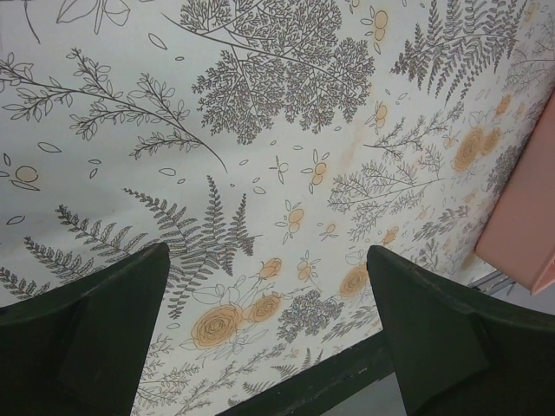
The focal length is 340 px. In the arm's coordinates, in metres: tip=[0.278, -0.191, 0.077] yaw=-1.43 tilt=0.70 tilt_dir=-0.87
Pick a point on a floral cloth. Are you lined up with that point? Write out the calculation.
Floral cloth: at (272, 138)
Where the gripper would land if lowered straight down: (207, 199)
Gap right in the picture ≈ 0.043 m
Gap up in the picture ≈ 0.028 m
Picture right, in the arm's axes = (cos(yaw), sin(yaw)) = (cos(-1.43), sin(-1.43)) = (0.140, -0.990)
Picture up, in the arm's axes = (-sin(yaw), cos(yaw)) = (0.990, 0.140)
Move = gap right · picture right + gap up · picture up = 0.043 · (0.140, -0.990) + 0.028 · (0.990, 0.140) = (0.034, -0.039) m
New position = tip + move = (0.278, -0.191) + (0.034, -0.039) = (0.312, -0.230) m
Distance to move = √(0.034² + (-0.039)²) = 0.052 m
Lined up (within 0.02 m)? 0.052 ≥ 0.02, so no
